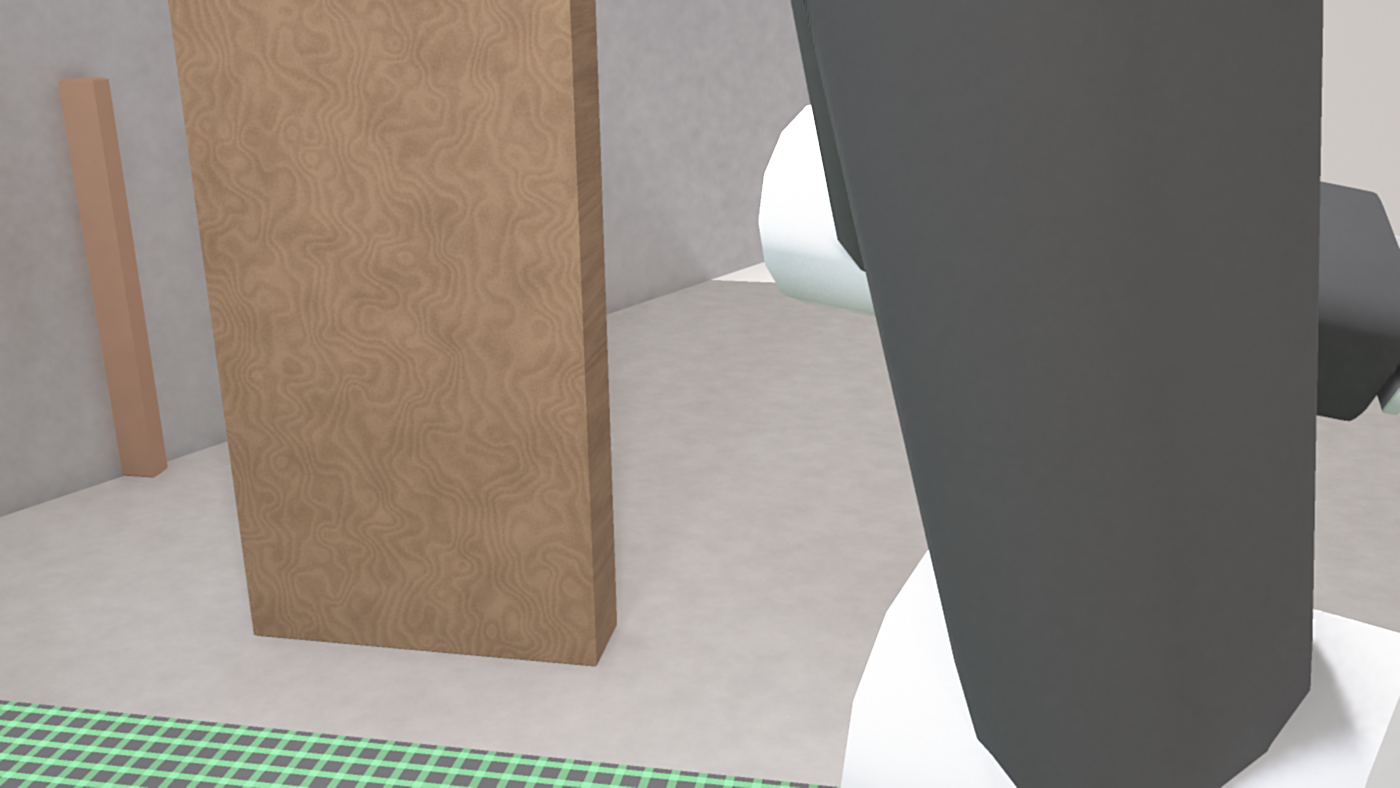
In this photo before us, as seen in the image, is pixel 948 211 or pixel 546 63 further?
pixel 546 63

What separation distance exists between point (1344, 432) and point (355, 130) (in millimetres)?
2299

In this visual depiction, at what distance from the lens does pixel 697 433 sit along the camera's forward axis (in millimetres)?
3118

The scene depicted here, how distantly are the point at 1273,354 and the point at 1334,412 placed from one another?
14.52 inches

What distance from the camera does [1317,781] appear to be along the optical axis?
21.4 cm

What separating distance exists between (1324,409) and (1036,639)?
0.349 metres

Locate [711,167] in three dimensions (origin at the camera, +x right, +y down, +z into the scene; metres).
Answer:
(0.036, -0.709, 4.282)

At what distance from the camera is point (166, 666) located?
7.148 ft

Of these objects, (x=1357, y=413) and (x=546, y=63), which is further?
(x=546, y=63)

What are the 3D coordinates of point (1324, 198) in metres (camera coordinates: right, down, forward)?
(0.234, -0.073, 0.513)

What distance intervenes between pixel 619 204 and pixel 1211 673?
3.836m

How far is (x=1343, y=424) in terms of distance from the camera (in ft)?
10.268

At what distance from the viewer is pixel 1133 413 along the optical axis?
0.171 meters

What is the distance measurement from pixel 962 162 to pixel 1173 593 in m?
0.074

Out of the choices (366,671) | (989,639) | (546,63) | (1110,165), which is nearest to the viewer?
(1110,165)

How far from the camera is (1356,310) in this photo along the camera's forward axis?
1.556ft

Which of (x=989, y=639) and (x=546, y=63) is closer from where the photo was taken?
(x=989, y=639)

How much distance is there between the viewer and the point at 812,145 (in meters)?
0.501

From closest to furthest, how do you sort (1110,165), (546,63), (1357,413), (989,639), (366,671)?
(1110,165), (989,639), (1357,413), (546,63), (366,671)

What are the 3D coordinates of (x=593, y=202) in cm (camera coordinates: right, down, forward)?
(-15.5, -27.9, 199.3)

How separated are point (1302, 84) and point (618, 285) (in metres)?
3.917

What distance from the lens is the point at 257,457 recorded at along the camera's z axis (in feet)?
7.046

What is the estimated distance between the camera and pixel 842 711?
2.037 m
